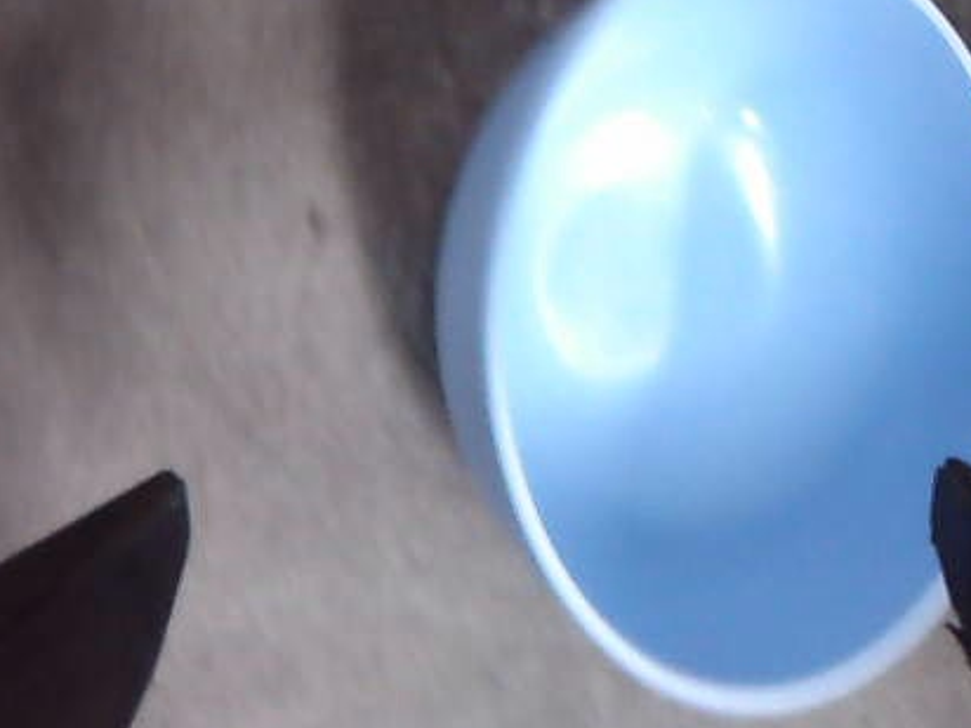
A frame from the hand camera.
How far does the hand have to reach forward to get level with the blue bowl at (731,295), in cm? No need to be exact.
12 centimeters.

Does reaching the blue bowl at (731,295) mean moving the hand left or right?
Right.

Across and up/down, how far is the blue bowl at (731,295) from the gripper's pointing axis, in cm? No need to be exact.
Right by 4 centimeters, down by 3 centimeters.

